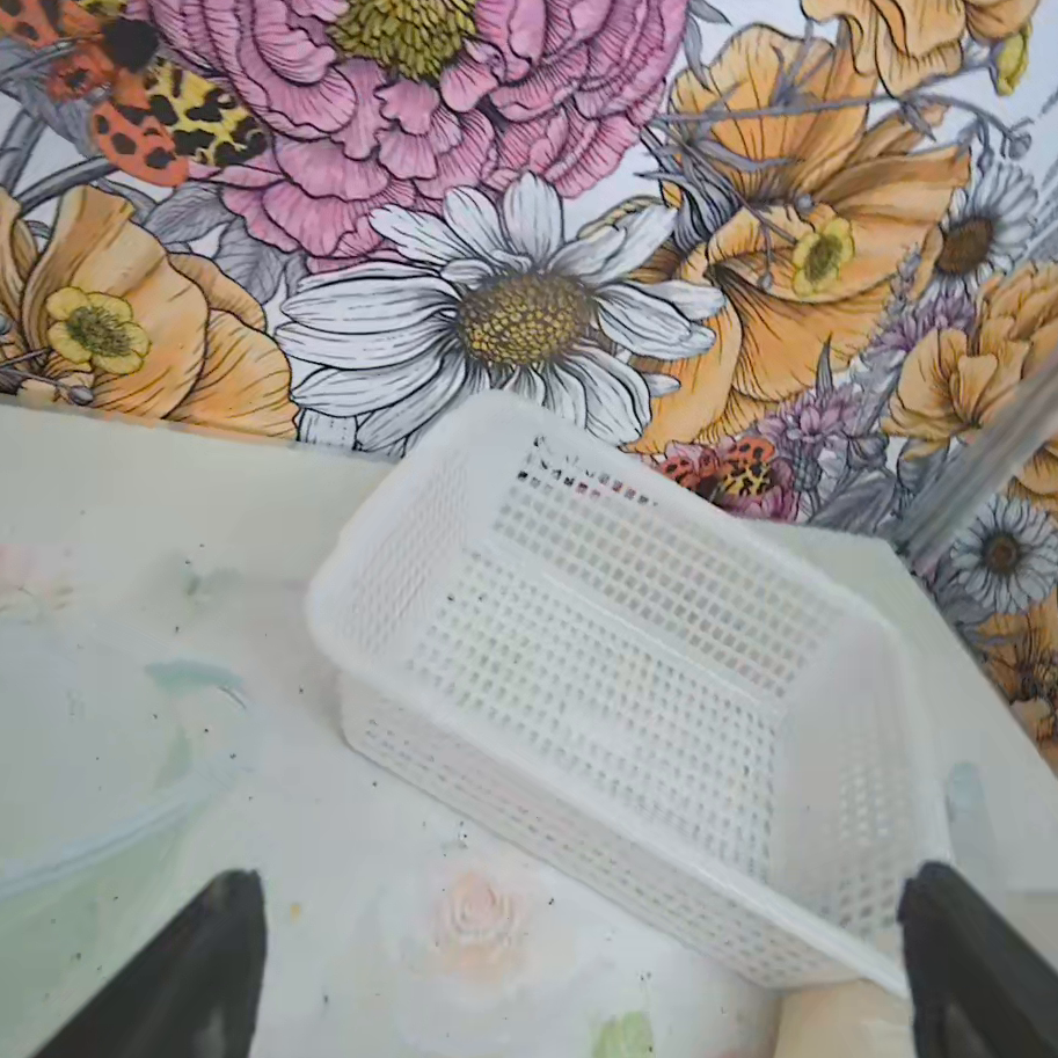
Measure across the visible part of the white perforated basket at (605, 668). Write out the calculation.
Actual size ≈ 24.9 cm
Edge pixels: (561, 867), (755, 534)
Size in the image = √((755 − 561)² + (867 − 534)²) = 385 px
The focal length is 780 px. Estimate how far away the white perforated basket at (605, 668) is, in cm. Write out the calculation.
Depth = focal length × actual size / size in the image = 780 × 24.9 / 385 = 50.4 cm
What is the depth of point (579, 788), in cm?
34.7
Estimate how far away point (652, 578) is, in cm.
58.0
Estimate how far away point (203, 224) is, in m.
0.494
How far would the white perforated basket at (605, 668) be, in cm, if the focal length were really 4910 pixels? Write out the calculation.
Depth = focal length × actual size / size in the image = 4910 × 24.9 / 385 = 317.6 cm
